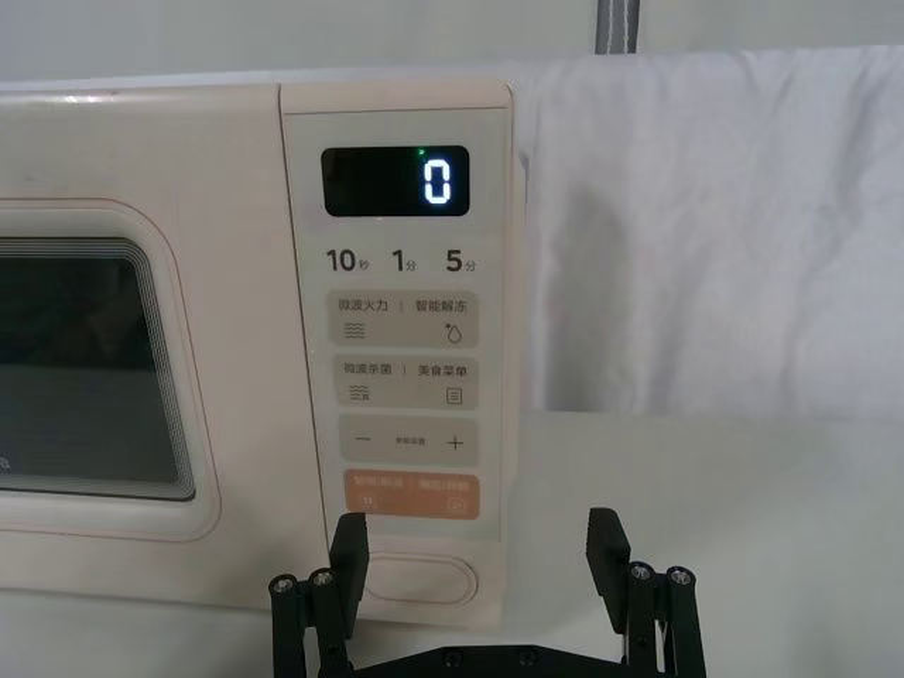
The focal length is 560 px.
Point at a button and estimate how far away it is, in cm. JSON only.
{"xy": [423, 579], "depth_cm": 25.7}
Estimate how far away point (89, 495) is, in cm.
27.2
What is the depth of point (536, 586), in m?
0.309
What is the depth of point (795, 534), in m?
0.346
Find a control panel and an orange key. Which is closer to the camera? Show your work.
Control panel: at (407, 325), depth ≈ 21.5 cm
Orange key: at (414, 495), depth ≈ 24.1 cm
Depths: 21.5 < 24.1
Closer: control panel
